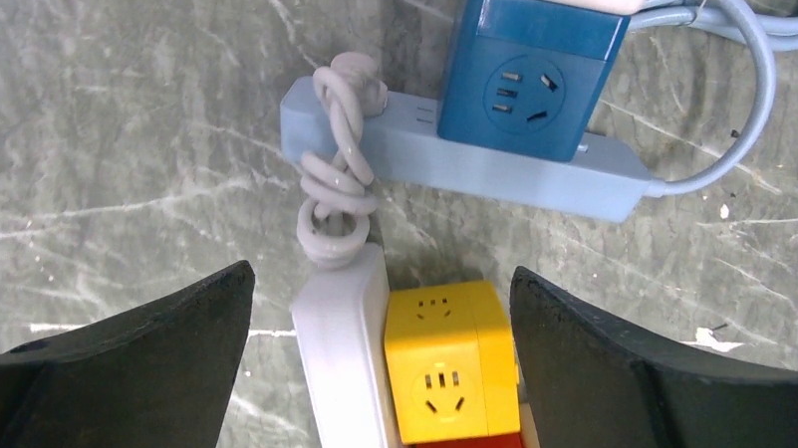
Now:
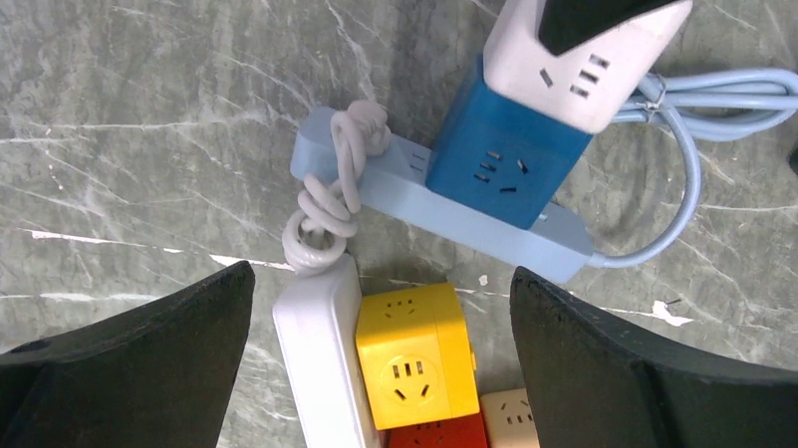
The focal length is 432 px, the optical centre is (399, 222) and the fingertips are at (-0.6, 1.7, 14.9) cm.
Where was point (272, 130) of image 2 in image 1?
[260, 196]
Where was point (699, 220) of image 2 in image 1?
[743, 237]
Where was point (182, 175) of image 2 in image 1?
[173, 252]
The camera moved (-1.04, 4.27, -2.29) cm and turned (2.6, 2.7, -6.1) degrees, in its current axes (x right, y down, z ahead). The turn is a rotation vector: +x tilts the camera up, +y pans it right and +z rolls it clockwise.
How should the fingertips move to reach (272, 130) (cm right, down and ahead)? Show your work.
Same point in image 1: (260, 196)
Lens distortion: small
Corrected for the turn = (260, 196) rotated by (-2.6, -2.7, 6.1) degrees = (240, 199)
Parallax in y = 199 - 130 = 69 px
Pixels from centre = 199 - 222 = -23 px
Depth = (focal length * move down - pixels from centre * move ahead) / parallax = (432 * 4.27 - (-23) * (-2.29)) / 69 = (1844.64 - 52.67) / 69 = 1791.97 / 69 = 26.0 cm
Right of the camera = (x - centre x) * depth / focal length = (272 - 399) * 26.0 / 432 = -7.6 cm
Down from the camera = (y - centre y) * depth / focal length = (130 - 222) * 26.0 / 432 = -5.5 cm
From the fingertips = (right, down, depth) - fingertips = (-7.6, -5.5, 26.0) - (-0.6, 1.7, 14.9) = (-7.0, -7.2, 11.1) cm
If I closed now, would that point be between the fingertips? no
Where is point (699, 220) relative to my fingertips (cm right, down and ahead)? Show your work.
Same point in image 1: (743, 237)
Lens distortion: small
Corrected for the turn = (743, 237) rotated by (-2.6, -2.7, 6.1) degrees = (708, 290)
Parallax in y = 290 - 220 = 70 px
Pixels from centre = 290 - 222 = 68 px
Depth = (focal length * move down - pixels from centre * move ahead) / parallax = (432 * 4.27 - 68 * (-2.29)) / 70 = (1844.64 - (-155.72)) / 70 = 2000.36 / 70 = 28.6 cm
Right of the camera: about 20.2 cm
Down from the camera: about -0.1 cm
From the fingertips = (right, down, depth) - fingertips = (20.2, -0.1, 28.6) - (-0.6, 1.7, 14.9) = (20.8, -1.8, 13.7) cm
If I closed now, would that point be between the fingertips? no
